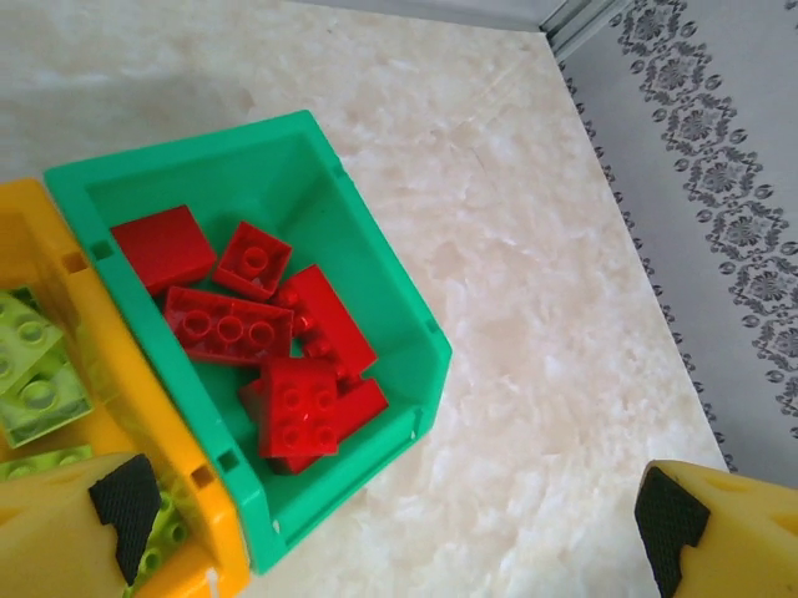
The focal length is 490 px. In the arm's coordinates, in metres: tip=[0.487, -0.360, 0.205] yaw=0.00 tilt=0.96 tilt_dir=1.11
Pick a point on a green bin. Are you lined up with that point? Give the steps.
Green bin: at (373, 269)
Where the gripper would land if it went straight down: (237, 485)
Error right in the picture ~ 0.059 m
Error up in the picture ~ 0.104 m
Picture right, in the arm's axes = (cos(yaw), sin(yaw)) = (cos(0.00), sin(0.00)) = (1.000, 0.000)
Picture up, in the arm's axes = (-sin(yaw), cos(yaw)) = (0.000, 1.000)
Move = error right * picture right + error up * picture up = 0.059 * (1.000, 0.000) + 0.104 * (0.000, 1.000) = (0.059, 0.104) m
New position = tip + move = (0.487, -0.360) + (0.059, 0.104) = (0.546, -0.256) m
Distance to move = sqrt(0.059**2 + 0.104**2) = 0.120 m
Lined up (within 0.02 m)? 0.120 >= 0.02, so no
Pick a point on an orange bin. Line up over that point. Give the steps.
Orange bin: at (76, 361)
Where the gripper would land if it went straight down: (237, 485)
Error right in the picture ~ -0.059 m
Error up in the picture ~ 0.051 m
Picture right, in the arm's axes = (cos(yaw), sin(yaw)) = (cos(0.00), sin(0.00)) = (1.000, 0.000)
Picture up, in the arm's axes = (-sin(yaw), cos(yaw)) = (0.000, 1.000)
Move = error right * picture right + error up * picture up = -0.059 * (1.000, 0.000) + 0.051 * (0.000, 1.000) = (-0.059, 0.051) m
New position = tip + move = (0.487, -0.360) + (-0.059, 0.051) = (0.428, -0.309) m
Distance to move = sqrt((-0.059)**2 + 0.051**2) = 0.078 m
Lined up before moving (within 0.02 m)? 0.078 >= 0.02, so no
